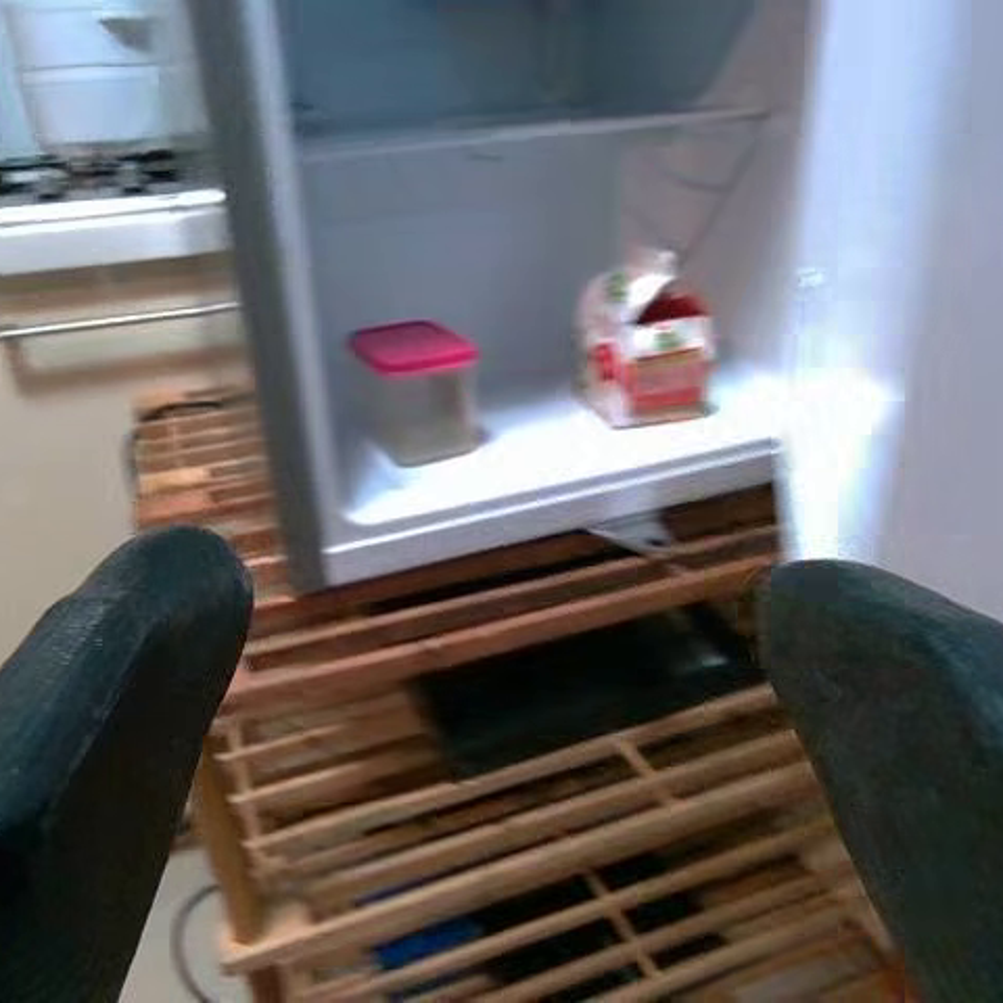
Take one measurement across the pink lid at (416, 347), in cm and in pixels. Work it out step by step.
Actual size ≈ 7.1 cm
Edges: (354, 352), (473, 344)
Size in the image = √((473 − 354)² + (352 − 344)²) = 119 px
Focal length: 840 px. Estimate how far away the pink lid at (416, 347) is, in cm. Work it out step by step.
Distance from the camera = focal length × actual size ÷ size in the image = 840 × 7.1 ÷ 119 = 50.1 cm
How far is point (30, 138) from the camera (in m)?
1.023
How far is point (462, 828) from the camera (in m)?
0.569
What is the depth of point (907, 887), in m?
0.075
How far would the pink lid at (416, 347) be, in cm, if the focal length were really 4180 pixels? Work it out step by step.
Distance from the camera = focal length × actual size ÷ size in the image = 4180 × 7.1 ÷ 119 = 249.4 cm
